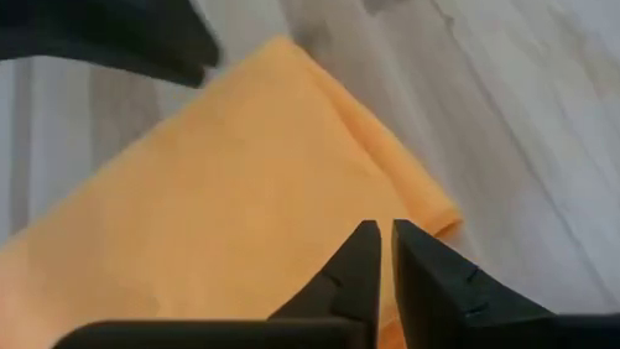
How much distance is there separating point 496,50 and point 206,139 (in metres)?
0.148

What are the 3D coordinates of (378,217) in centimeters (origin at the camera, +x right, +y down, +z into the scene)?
(2.8, 1.7, 16.4)

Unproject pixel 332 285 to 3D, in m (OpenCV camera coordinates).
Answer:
(0.004, 0.019, 0.069)

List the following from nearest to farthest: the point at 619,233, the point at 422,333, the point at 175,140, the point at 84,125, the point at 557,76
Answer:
the point at 422,333 < the point at 619,233 < the point at 557,76 < the point at 175,140 < the point at 84,125

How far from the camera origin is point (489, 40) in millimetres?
184

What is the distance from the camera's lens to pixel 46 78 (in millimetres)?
285

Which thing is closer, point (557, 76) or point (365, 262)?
point (365, 262)

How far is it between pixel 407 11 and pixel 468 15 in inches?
1.23

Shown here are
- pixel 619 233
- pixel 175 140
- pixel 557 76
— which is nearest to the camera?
pixel 619 233

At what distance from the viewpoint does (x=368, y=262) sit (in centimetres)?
7.7

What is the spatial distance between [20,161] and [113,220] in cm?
10.2

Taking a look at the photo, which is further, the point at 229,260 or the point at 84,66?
the point at 84,66

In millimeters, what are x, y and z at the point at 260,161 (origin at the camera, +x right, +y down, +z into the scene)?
(-23, -6, 192)

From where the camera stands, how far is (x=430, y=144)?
177 mm

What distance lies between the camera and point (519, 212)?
155 mm

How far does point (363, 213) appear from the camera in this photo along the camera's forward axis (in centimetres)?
16.7

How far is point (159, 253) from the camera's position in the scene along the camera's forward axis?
0.195 m

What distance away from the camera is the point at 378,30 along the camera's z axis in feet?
0.682

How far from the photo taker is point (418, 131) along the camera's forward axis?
18.1 centimetres

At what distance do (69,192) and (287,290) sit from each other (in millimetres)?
149

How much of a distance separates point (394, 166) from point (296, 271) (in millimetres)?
60

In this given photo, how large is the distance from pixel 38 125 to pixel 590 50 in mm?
315

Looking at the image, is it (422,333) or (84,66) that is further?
(84,66)
